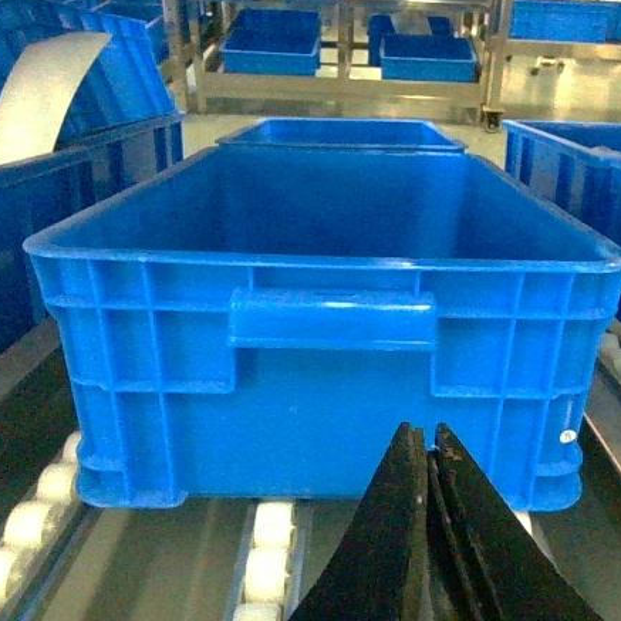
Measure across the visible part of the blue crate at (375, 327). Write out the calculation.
Real size ≈ 28.8 cm
Opposite edges: (59, 325), (602, 329)
Size in the image = √((602 − 59)² + (329 − 325)²) = 543 px
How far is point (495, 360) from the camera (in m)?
0.309
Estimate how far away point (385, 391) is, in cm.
31.6
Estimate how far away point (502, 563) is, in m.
0.067
